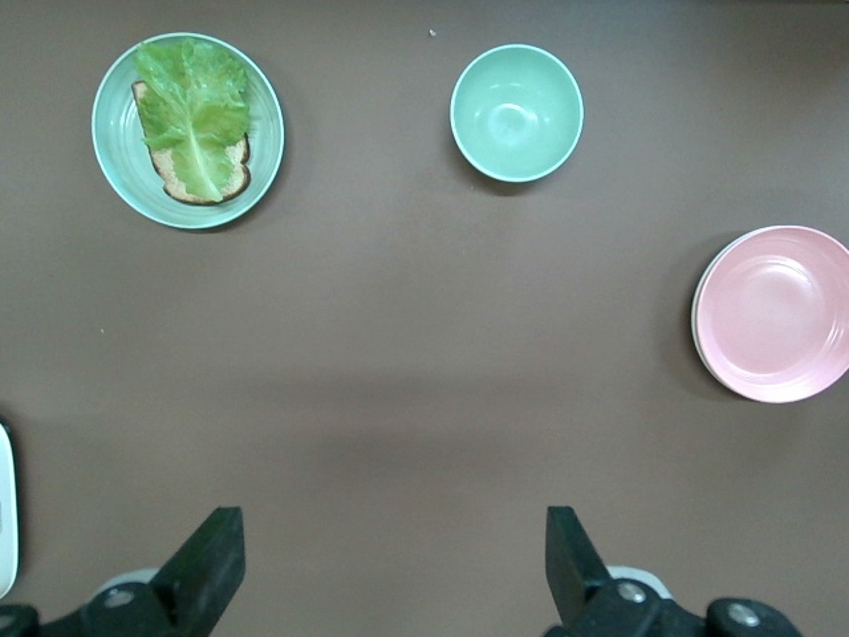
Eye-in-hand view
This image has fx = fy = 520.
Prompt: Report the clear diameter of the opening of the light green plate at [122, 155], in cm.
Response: 19 cm

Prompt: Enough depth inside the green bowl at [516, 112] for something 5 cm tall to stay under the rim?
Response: No

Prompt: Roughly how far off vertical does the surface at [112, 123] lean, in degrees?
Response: 69°

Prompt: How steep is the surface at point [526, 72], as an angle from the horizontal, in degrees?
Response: 32°

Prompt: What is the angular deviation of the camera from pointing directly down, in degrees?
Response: 5°

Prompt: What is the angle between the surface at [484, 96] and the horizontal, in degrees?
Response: 23°

